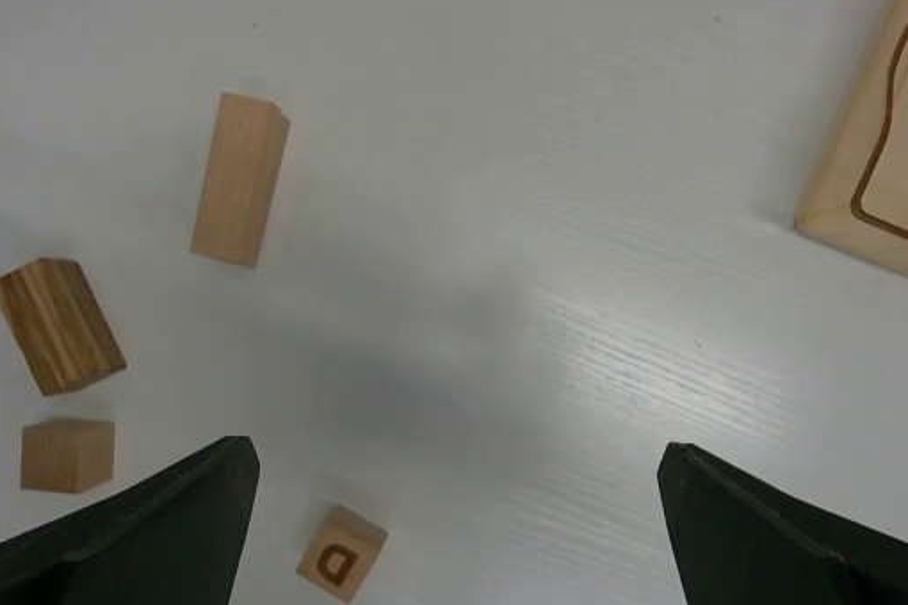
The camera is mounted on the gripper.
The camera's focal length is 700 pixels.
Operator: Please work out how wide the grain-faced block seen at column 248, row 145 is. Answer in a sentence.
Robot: From the image, the width of the grain-faced block seen at column 248, row 145 is estimated at 3.2 centimetres.
